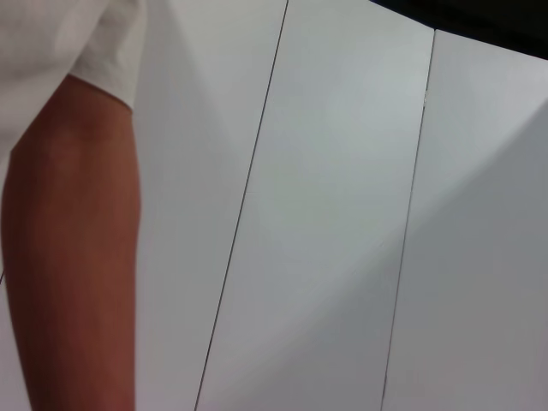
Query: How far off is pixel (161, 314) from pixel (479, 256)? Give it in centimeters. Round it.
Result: 69 centimetres
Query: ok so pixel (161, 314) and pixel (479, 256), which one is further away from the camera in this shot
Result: Pixel (479, 256)
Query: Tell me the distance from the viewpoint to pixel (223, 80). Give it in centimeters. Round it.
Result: 107 centimetres
